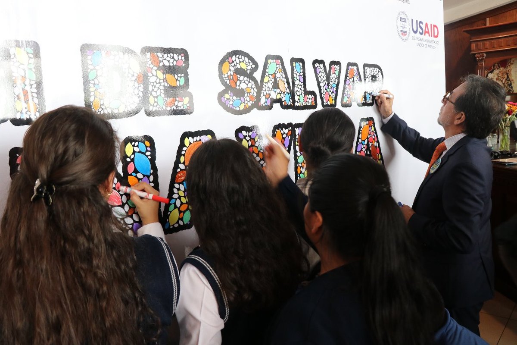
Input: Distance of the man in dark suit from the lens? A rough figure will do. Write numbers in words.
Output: one hundred seventy-nine centimetres
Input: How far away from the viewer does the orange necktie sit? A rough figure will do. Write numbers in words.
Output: two hundred eleven centimetres
